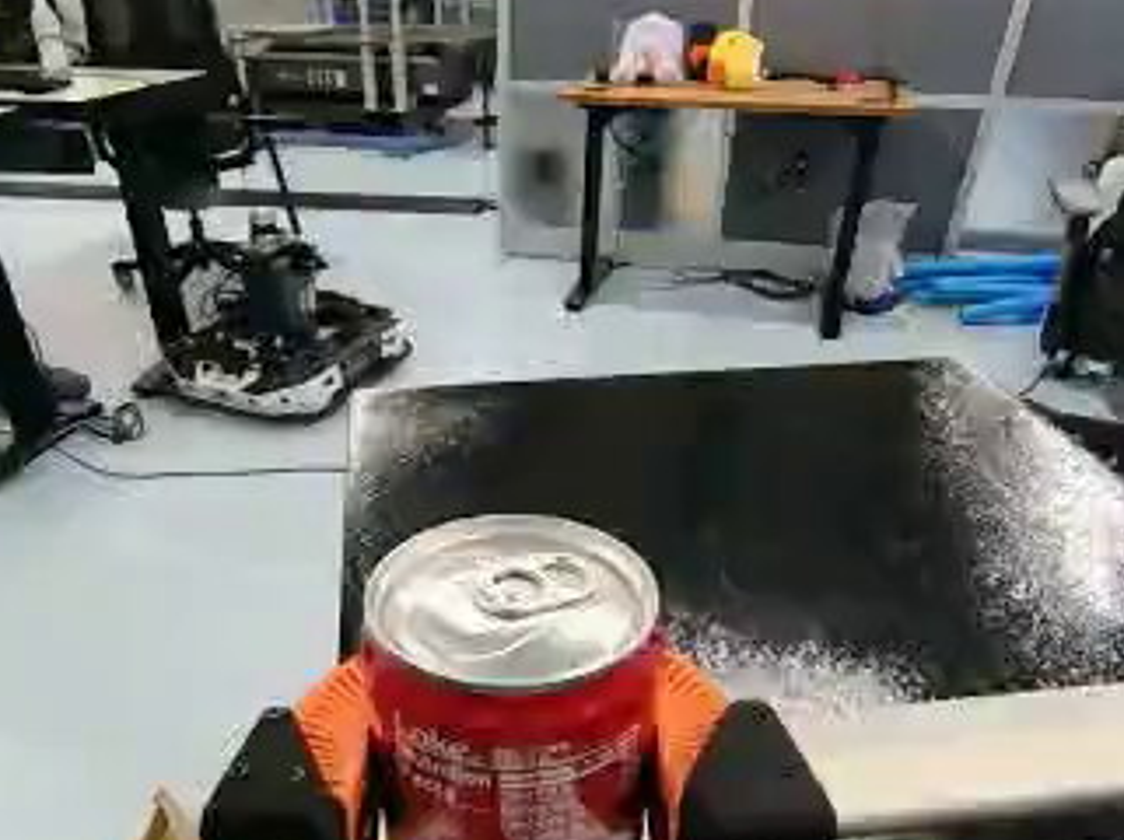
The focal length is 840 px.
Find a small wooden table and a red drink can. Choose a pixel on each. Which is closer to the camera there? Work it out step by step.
Small wooden table: pixel (740, 99), depth ≈ 242.9 cm
Red drink can: pixel (516, 834), depth ≈ 16.2 cm
Compare the depths: 16.2 < 242.9
Closer: red drink can
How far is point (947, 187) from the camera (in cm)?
299.0
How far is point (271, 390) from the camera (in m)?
2.181
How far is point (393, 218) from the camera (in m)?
4.031
